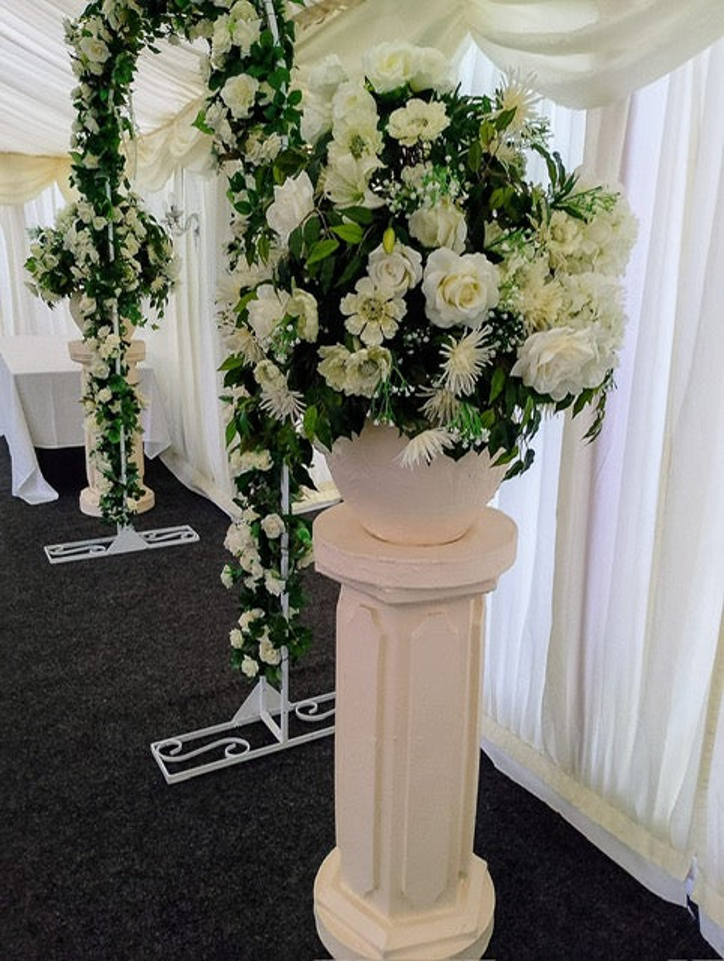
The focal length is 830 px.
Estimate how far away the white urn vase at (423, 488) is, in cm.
133.5
